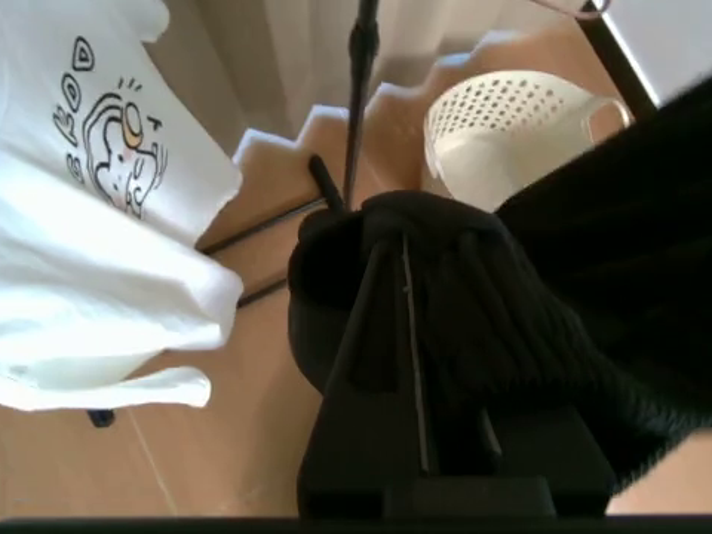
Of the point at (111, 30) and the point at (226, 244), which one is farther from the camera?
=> the point at (226, 244)
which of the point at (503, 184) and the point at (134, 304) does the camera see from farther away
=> the point at (503, 184)
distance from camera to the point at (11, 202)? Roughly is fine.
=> 14 inches
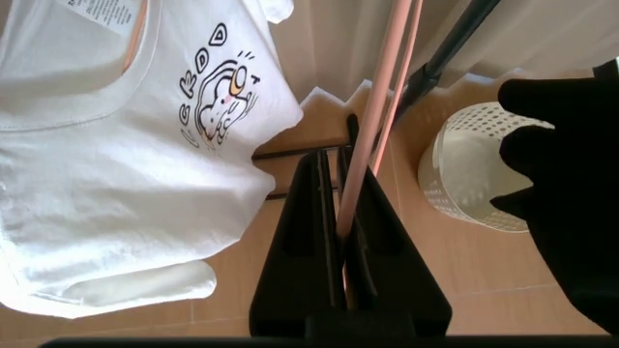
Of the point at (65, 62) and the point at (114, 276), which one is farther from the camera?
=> the point at (114, 276)
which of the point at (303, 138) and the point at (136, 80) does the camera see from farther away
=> the point at (303, 138)
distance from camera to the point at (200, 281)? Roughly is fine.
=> 17 inches
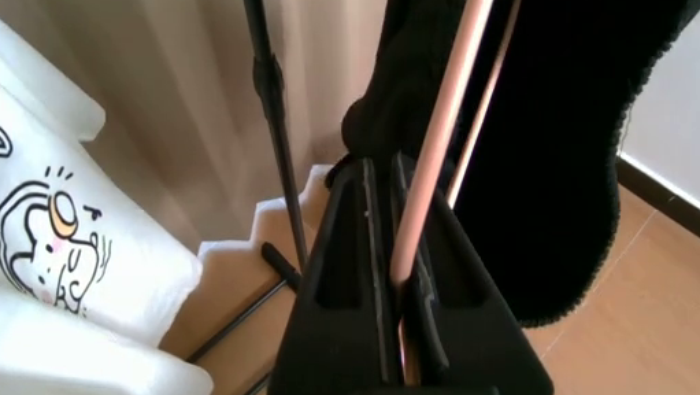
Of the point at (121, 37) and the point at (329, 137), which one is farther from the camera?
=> the point at (329, 137)
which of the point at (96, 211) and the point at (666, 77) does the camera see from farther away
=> the point at (666, 77)
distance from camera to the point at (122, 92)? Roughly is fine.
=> 28 inches
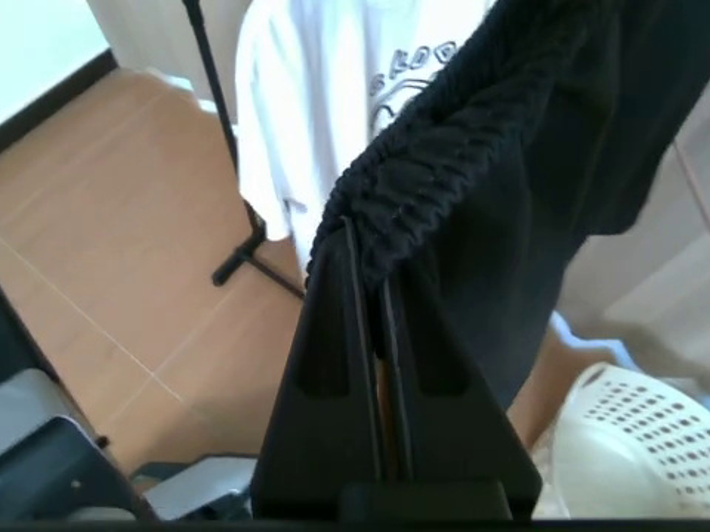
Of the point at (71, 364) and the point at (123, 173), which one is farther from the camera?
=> the point at (123, 173)
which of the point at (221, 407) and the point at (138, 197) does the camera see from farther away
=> the point at (138, 197)
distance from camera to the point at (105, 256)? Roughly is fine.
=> 56 inches
